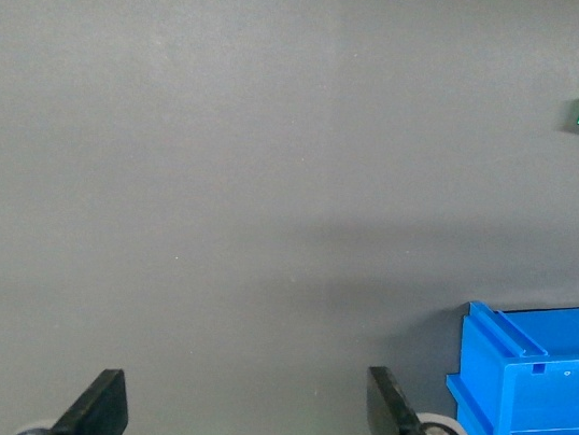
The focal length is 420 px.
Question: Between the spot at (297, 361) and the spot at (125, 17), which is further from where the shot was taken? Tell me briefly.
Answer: Looks like the spot at (297, 361).

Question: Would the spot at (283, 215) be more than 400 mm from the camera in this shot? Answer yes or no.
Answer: Yes

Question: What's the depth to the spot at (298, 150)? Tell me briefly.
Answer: It's about 525 mm away.

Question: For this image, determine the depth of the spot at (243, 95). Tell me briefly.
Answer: 509 mm or so.

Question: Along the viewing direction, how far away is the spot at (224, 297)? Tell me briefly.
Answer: The camera is 568 mm from the spot at (224, 297).

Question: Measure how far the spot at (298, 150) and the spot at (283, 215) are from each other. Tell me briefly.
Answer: Around 86 mm.

